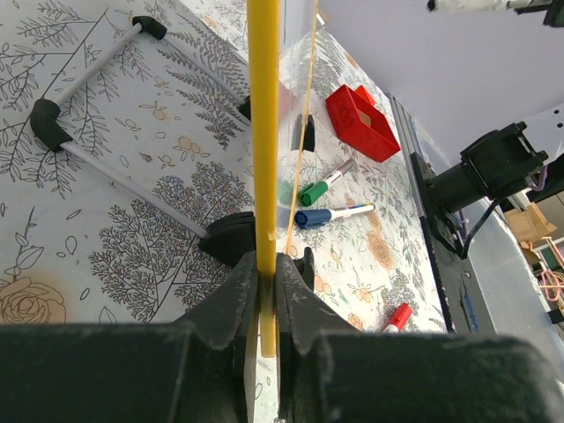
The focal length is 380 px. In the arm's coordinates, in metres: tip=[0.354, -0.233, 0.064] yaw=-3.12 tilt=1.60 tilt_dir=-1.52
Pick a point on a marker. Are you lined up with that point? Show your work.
Marker: at (308, 218)
Going straight down, the gripper lands at: (187, 315)
Gap right in the image: about 0.082 m
Gap up in the image: about 0.106 m
Image right, in the arm's axes = (cos(yaw), sin(yaw)) = (cos(-3.12), sin(-3.12)) = (-1.000, -0.022)
Image up, in the arm's axes = (-sin(yaw), cos(yaw)) = (0.022, -1.000)
Move = gap right * image right + gap up * image up = 0.082 * (-1.000, -0.022) + 0.106 * (0.022, -1.000) = (-0.080, -0.108) m
Goal = tip + move = (0.354, -0.233) + (-0.080, -0.108) = (0.274, -0.341) m
Length of the move = sqrt((-0.080)^2 + (-0.108)^2) = 0.134 m
Lined up (within 0.02 m)? 0.134 >= 0.02, so no
